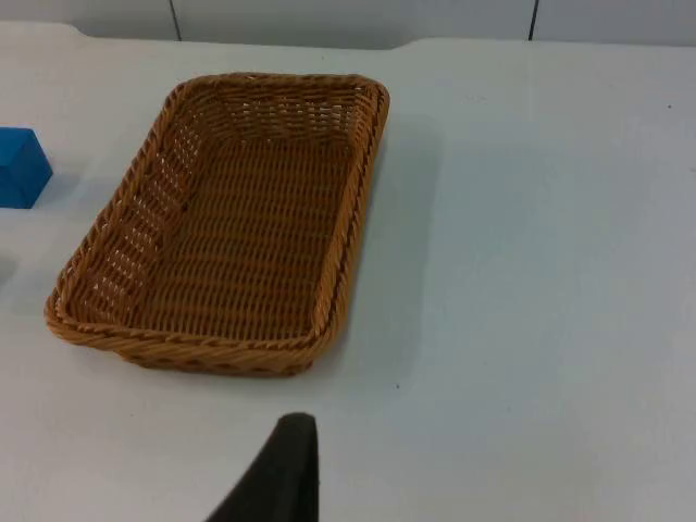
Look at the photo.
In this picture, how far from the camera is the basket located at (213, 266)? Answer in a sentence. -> The camera is 508 mm from the basket located at (213, 266).
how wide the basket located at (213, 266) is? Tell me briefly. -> Close to 190 mm.
